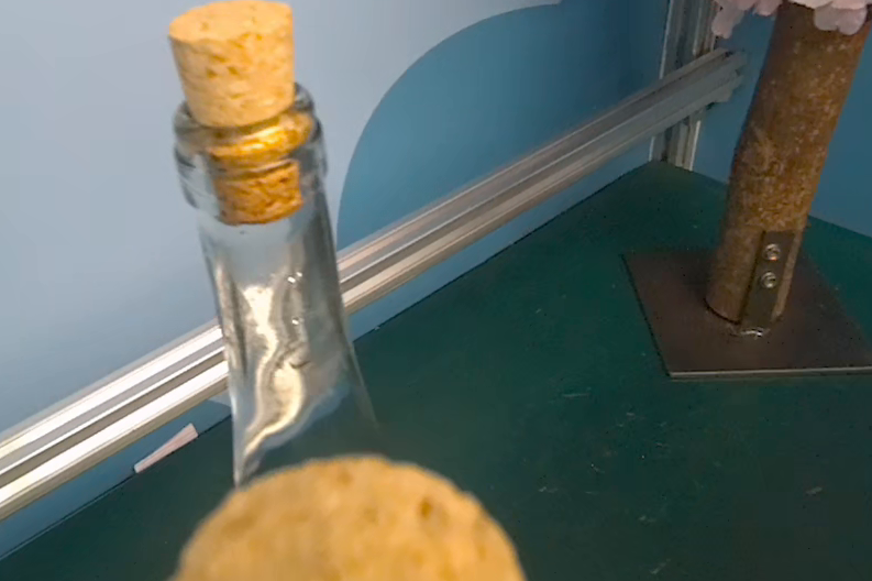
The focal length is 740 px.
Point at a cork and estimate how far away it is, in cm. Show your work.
Position in the image: (229, 39)
Opposite edges: (177, 69), (292, 58)
Size in the image = sqrt((292 - 177)^2 + (69 - 58)^2) = 116 px
True size: about 2.0 cm
Depth = focal length * true size / size in the image = 740 * 2.0 / 116 = 12.8 cm
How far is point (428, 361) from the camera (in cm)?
55.6
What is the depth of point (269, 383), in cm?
16.2
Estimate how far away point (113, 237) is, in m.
0.445
